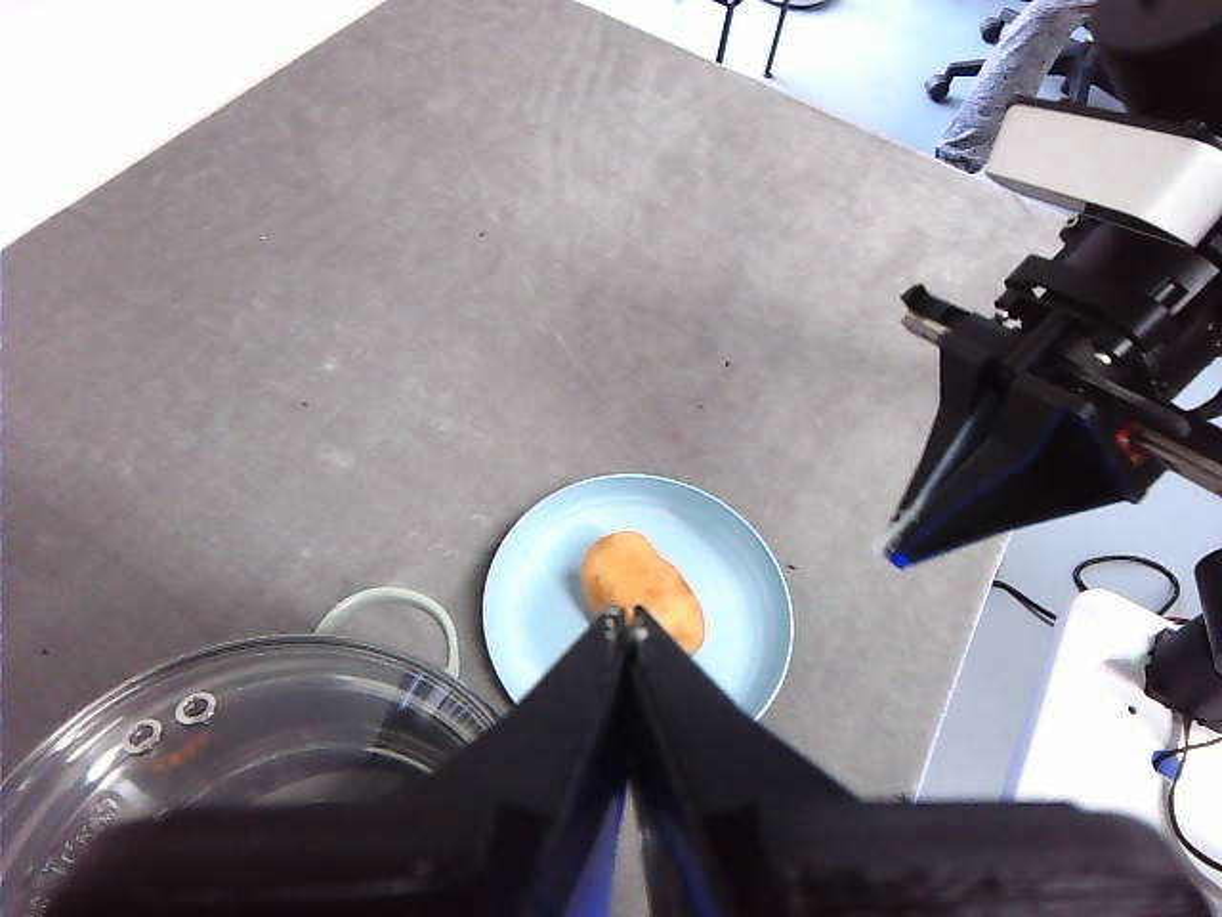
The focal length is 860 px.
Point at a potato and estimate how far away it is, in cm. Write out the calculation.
Position in the image: (644, 587)
Edge pixels: (583, 560), (702, 608)
Apparent span = √((702 − 583)² + (608 − 560)²) = 128 px
Real span ≈ 7.9 cm
Depth = focal length × real span / apparent span = 860 × 7.9 / 128 = 53.1 cm
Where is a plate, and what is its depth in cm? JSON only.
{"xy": [736, 595], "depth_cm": 58.3}
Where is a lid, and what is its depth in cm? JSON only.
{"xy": [231, 767], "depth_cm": 39.9}
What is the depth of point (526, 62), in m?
0.91
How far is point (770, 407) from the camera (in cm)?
68.7
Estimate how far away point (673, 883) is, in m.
0.09
